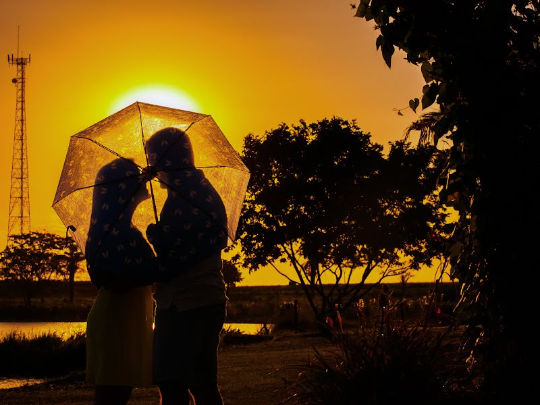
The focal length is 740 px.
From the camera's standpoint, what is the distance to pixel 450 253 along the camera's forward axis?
6009 mm

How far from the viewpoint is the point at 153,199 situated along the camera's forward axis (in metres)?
5.00

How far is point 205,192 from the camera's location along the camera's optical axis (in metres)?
4.93

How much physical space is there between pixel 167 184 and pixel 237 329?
2249 centimetres

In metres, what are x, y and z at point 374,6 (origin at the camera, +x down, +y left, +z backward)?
(-1.59, -0.85, -6.00)

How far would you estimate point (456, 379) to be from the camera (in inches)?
216

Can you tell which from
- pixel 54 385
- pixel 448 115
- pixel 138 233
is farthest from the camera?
pixel 54 385

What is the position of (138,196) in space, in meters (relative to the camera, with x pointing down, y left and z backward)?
(-0.04, 0.87, -4.93)

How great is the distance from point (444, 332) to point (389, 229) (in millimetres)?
20535

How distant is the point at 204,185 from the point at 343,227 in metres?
21.0

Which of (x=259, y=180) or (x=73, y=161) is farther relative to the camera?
(x=259, y=180)

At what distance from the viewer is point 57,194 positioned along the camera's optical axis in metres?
5.31

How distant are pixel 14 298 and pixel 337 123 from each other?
55940 mm

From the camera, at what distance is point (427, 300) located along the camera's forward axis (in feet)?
19.2

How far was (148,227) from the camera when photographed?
4.84 metres

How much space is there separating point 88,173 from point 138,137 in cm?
44

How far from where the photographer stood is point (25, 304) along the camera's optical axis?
57.6m

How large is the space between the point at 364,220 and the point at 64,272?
4623 centimetres

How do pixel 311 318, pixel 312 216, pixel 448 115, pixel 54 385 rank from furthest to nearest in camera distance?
1. pixel 311 318
2. pixel 312 216
3. pixel 54 385
4. pixel 448 115

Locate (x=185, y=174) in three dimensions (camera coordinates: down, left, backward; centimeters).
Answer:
(-19, 56, -496)

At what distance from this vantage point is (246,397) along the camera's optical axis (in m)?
7.76

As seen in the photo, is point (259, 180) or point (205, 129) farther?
point (259, 180)

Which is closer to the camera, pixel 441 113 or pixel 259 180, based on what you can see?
pixel 441 113
